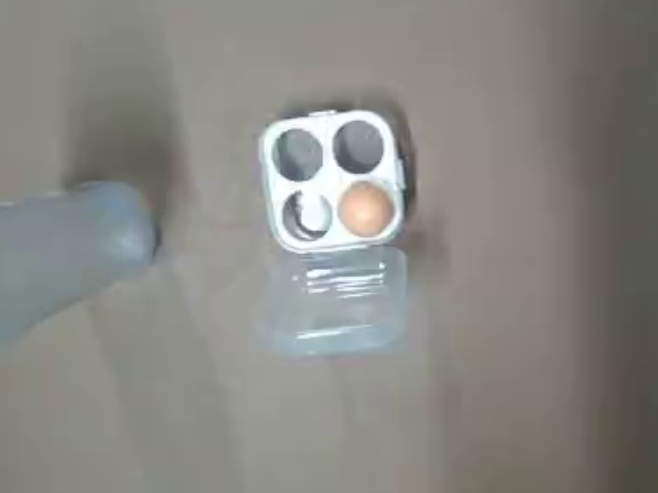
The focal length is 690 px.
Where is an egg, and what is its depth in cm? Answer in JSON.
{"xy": [364, 204], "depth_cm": 51.4}
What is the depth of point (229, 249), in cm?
58.0
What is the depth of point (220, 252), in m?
0.58
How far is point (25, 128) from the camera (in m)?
0.57
